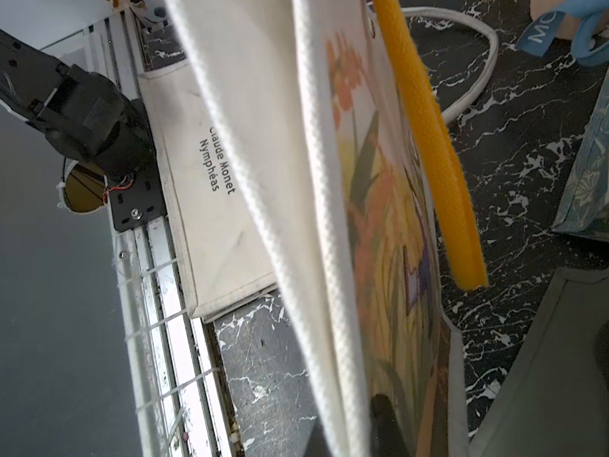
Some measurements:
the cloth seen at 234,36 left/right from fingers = Left: 0.026 m.
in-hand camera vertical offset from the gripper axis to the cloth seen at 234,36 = Up: 0.083 m.
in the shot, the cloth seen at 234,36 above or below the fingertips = Above.
